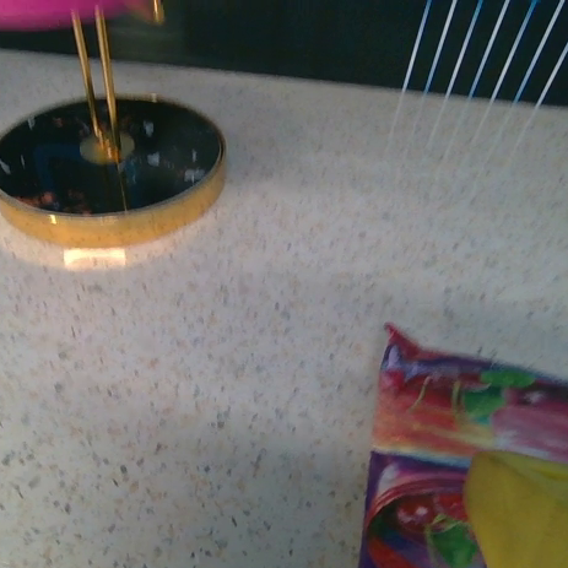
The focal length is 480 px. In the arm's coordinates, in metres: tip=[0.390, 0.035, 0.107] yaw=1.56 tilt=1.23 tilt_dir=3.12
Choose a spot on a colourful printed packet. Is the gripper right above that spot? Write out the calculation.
Colourful printed packet: at (487, 429)
Spot straight below the gripper: below the image
Gap right in the image ≈ 0.095 m
Gap up in the image ≈ 0.044 m
Image right, in the arm's axes = (cos(yaw), sin(yaw)) = (cos(1.56), sin(1.56)) = (0.011, 1.000)
Image up, in the arm's axes = (-sin(yaw), cos(yaw)) = (-1.000, 0.011)
Move = gap right * image right + gap up * image up = 0.095 * (0.011, 1.000) + 0.044 * (-1.000, 0.011) = (-0.043, 0.095) m
Target = tip + move = (0.390, 0.035) + (-0.043, 0.095) = (0.347, 0.130) m
Distance to move = sqrt((-0.043)^2 + 0.095^2) = 0.104 m
Lined up (within 0.02 m)? 0.104 >= 0.02, so no
